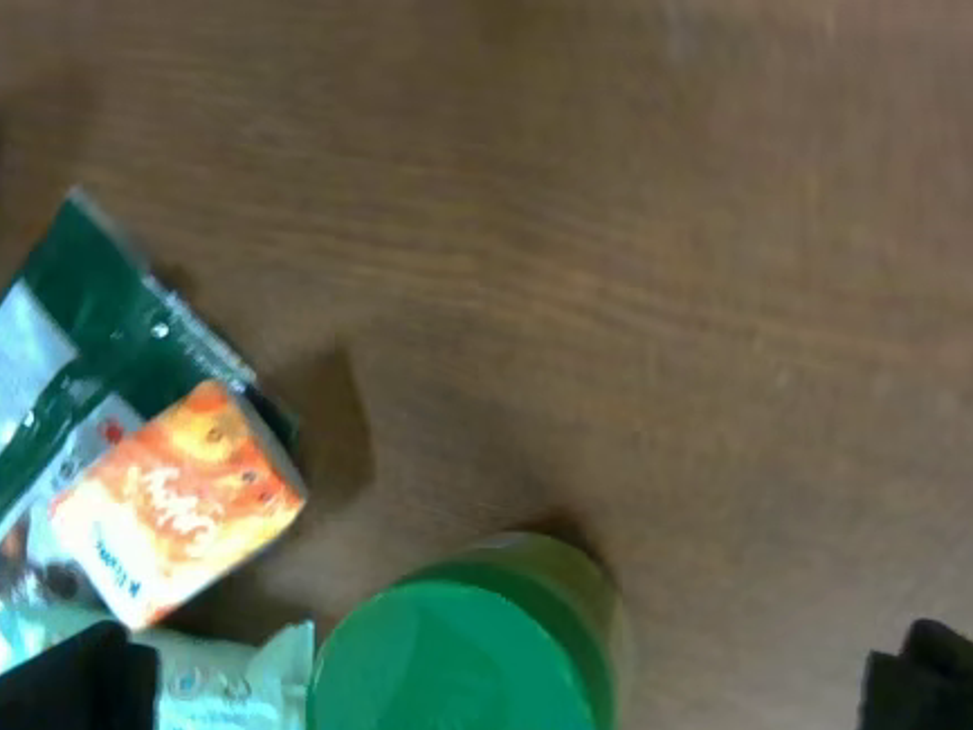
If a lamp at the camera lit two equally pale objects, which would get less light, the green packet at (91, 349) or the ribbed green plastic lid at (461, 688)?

the green packet

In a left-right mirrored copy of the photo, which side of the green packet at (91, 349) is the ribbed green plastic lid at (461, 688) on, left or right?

left

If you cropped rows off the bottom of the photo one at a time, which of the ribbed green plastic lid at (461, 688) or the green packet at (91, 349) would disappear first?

the ribbed green plastic lid

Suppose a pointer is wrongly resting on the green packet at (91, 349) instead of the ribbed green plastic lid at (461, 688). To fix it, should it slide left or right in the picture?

right

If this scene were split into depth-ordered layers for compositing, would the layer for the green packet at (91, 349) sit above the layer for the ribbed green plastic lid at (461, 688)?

no

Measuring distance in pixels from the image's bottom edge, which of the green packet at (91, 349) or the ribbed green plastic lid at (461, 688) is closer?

the ribbed green plastic lid

